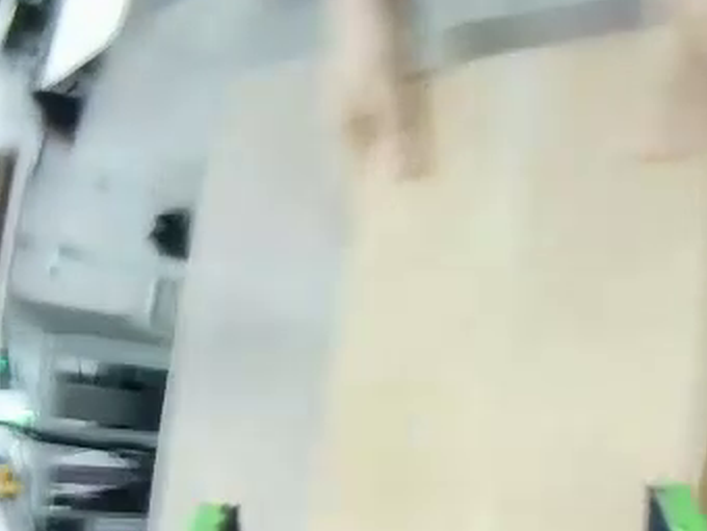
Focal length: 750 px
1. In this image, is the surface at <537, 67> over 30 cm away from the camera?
yes
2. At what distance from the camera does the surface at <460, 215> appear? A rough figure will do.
Looks like 39 cm.
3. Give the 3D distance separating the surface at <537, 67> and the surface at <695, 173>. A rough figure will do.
Looks like 11 cm.
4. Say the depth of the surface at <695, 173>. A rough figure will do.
It's about 29 cm away.
